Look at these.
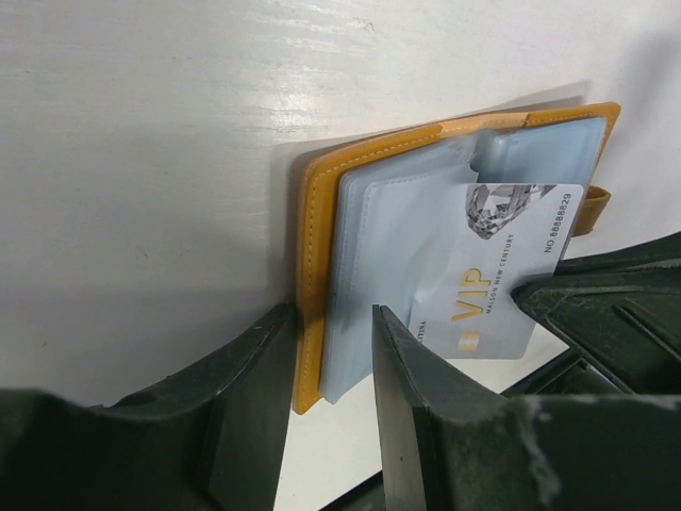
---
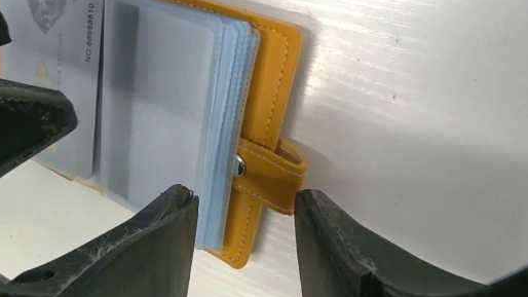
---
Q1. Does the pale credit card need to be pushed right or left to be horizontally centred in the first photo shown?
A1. Left.

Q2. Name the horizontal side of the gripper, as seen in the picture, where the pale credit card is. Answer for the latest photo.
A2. Left.

